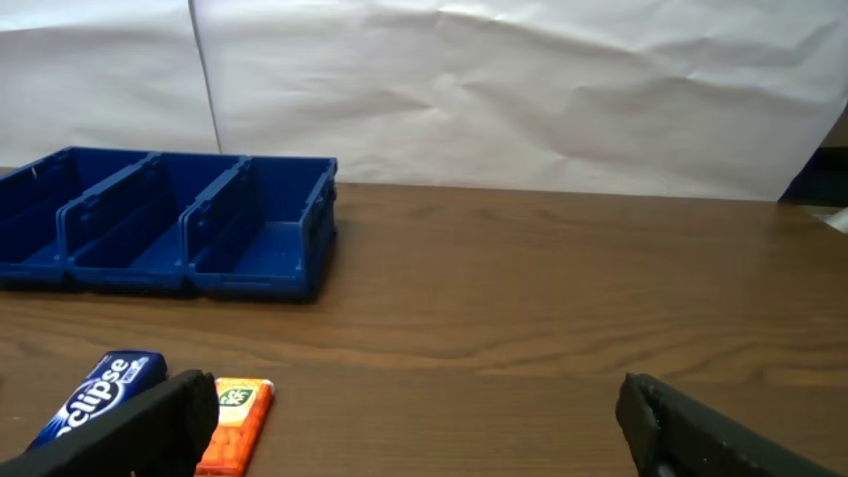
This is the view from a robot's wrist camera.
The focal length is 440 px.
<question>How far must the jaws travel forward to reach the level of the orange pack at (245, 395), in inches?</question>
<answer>4.7 inches.</answer>
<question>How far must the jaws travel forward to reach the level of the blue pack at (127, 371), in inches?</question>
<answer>5.0 inches.</answer>
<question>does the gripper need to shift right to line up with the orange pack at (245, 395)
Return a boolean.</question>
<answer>False</answer>
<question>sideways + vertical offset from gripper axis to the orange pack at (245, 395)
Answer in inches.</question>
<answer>4.5 inches left and 5.6 inches down.</answer>
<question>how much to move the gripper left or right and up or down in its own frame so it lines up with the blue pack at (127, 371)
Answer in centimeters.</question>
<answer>19.1 centimeters left and 12.9 centimeters down.</answer>
